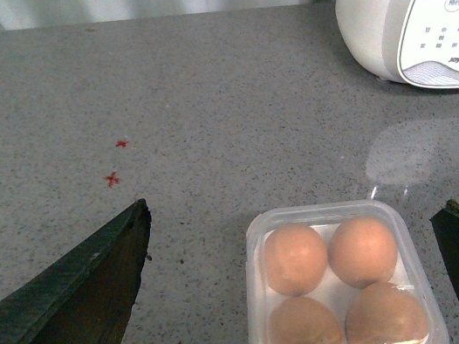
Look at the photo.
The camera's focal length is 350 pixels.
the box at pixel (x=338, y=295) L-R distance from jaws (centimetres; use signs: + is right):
3.8
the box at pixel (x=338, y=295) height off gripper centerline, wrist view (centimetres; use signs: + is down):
11.7
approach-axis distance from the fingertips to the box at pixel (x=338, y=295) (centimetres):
5.7
